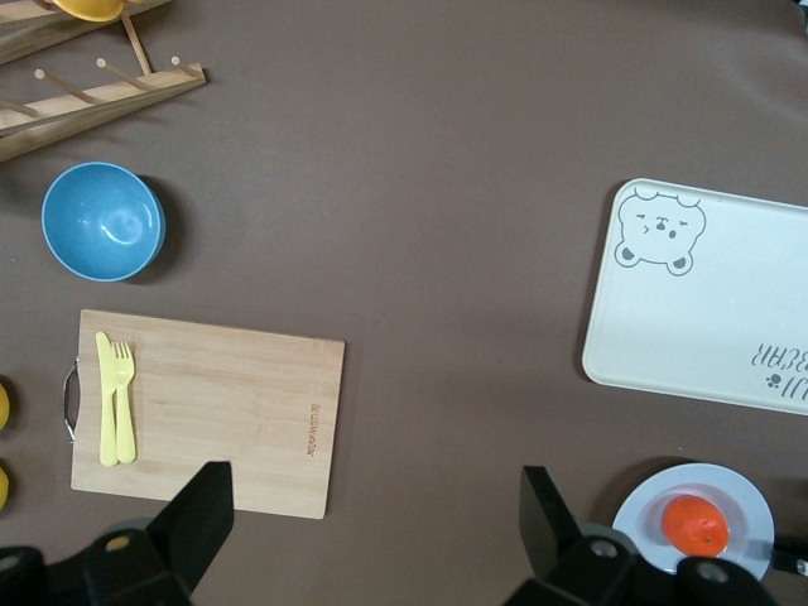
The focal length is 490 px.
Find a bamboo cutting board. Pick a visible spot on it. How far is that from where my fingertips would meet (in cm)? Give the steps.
Where the fingertips would meet: pixel (377, 493), depth ≈ 16.4 cm
Bamboo cutting board: pixel (207, 409), depth ≈ 62.0 cm
Ahead = object depth - fingertip depth = 62.0 - 16.4 = 45.6 cm
Right of the fingertips ≈ -24.5 cm
Down from the fingertips ≈ 6.7 cm
Total distance = √(ahead² + right² + down²) = √(45.6² + (-24.5)² + 6.7²) = 52.2 cm
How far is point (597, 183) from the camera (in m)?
0.615
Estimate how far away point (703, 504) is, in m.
0.626
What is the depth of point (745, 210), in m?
0.621
